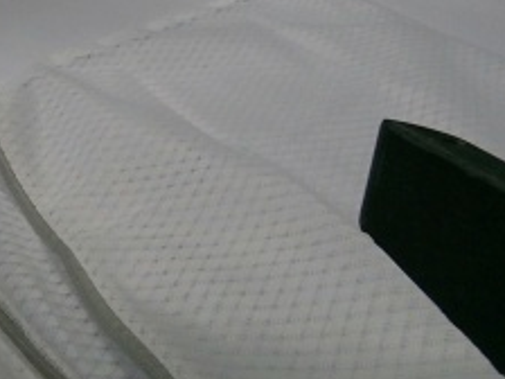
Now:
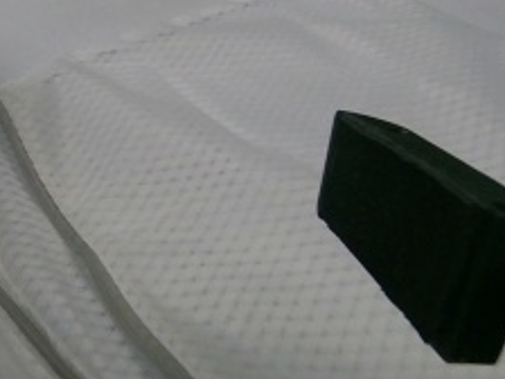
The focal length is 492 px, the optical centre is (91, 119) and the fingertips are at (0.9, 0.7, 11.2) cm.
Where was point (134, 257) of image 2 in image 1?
[108, 252]
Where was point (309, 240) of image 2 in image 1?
[277, 233]
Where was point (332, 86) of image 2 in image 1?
[300, 87]
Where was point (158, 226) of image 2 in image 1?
[132, 223]
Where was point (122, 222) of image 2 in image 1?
[97, 219]
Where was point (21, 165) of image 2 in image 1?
out of view
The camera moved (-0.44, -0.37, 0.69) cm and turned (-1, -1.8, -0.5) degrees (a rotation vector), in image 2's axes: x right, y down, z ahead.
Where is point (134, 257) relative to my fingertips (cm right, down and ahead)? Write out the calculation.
Same point in image 1: (108, 252)
Lens distortion: small
With the camera's turn undone = (108, 252) rotated by (1, 1.8, 0.5) degrees = (122, 243)
Disparity in y = 243 − 257 = -14 px
Pixels from centre = 243 − 119 = 124 px
Depth = (focal length × move down − pixels from centre × move ahead) / disparity = (492 × (-0.37) − 124 × 0.69) / (-14) = (-182.04 − 85.56) / (-14) = -267.6 / (-14) = 19.1 cm
Right of the camera = (x − centre x) × depth / focal length = (134 − 91) × 19.1 / 492 = 1.7 cm
Down from the camera = (y − centre y) × depth / focal length = (257 − 119) × 19.1 / 492 = 5.4 cm
Offset = (right, down, depth) − fingertips = (1.7, 5.4, 19.1) − (0.9, 0.7, 11.2) = (0.8, 4.7, 7.9) cm
If I closed now, would that point be between the fingertips? no
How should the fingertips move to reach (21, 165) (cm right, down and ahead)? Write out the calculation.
Same point in image 1: out of view, so can't triangulate
Depth ≈ 24.2 cm
Right of the camera = (x − centre x) × depth / focal length = (21 − 91) × 24.2 / 492 = -3.4 cm
Down from the camera = (y − centre y) × depth / focal length = (165 − 119) × 24.2 / 492 = 2.3 cm
Offset = (right, down, depth) − fingertips = (-3.4, 2.3, 24.2) − (0.9, 0.7, 11.2) = (-4.3, 1.6, 13.0) cm
If I closed now, would that point be between the fingertips? no
